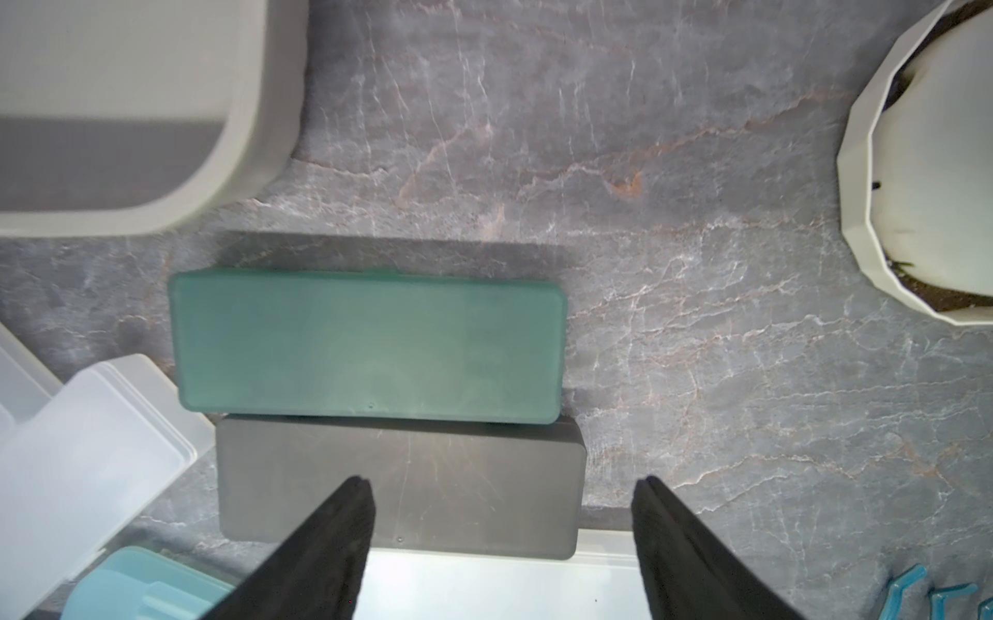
Estimate the straight-line distance from the gripper tips to the dark green pencil case near x=371, y=349. Say it as you would aloud.
=> ten centimetres
Fingertips to the dark grey pencil case near x=472, y=471, what's the distance? Say it as you would aloud.
=> nine centimetres
